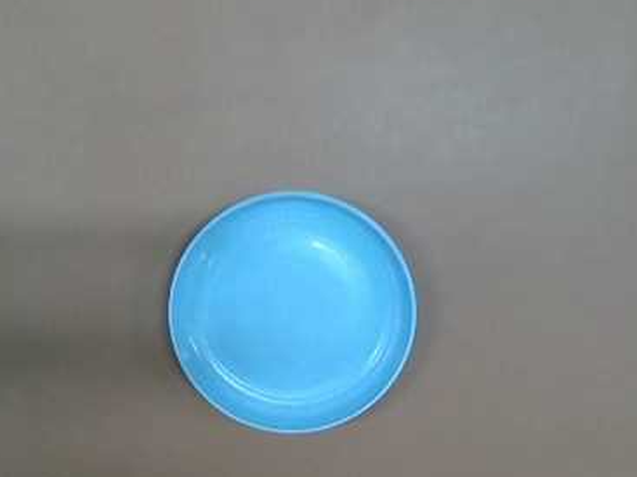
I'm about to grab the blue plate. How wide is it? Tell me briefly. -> About 197 millimetres.
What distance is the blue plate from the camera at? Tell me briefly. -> 553 millimetres, roughly.
